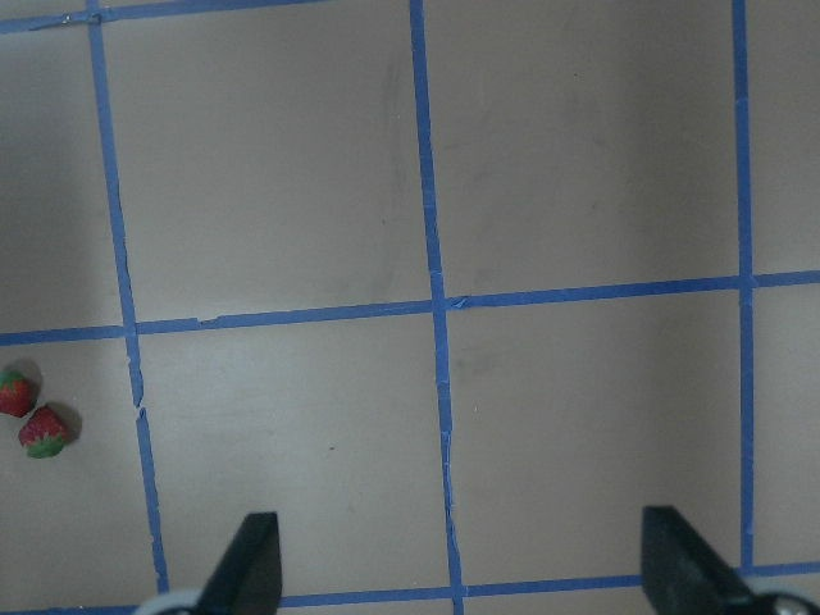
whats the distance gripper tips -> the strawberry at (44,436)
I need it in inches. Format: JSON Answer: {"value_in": 16.4}
